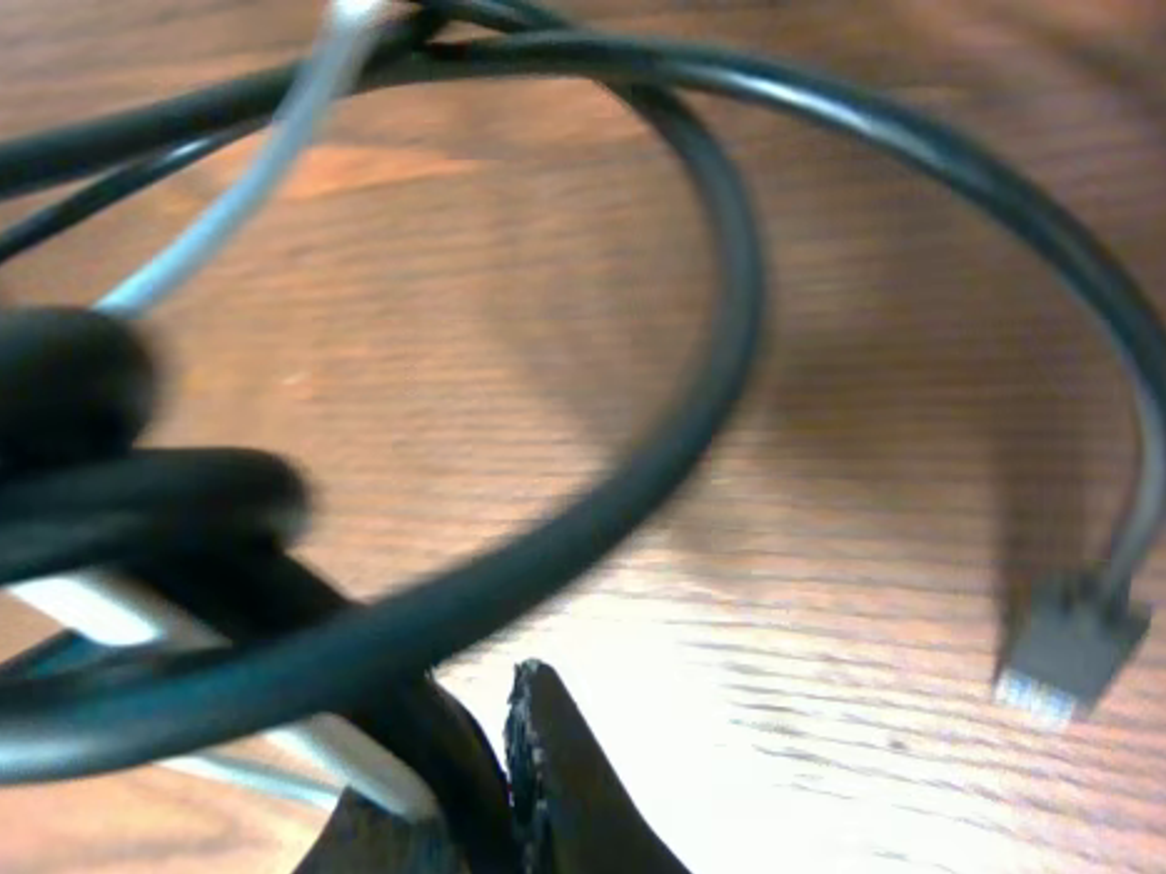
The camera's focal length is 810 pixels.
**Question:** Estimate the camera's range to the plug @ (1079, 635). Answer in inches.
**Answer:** Estimated at 5.6 in.

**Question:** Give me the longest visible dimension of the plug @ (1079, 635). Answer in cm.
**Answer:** 2.3 cm end to end.

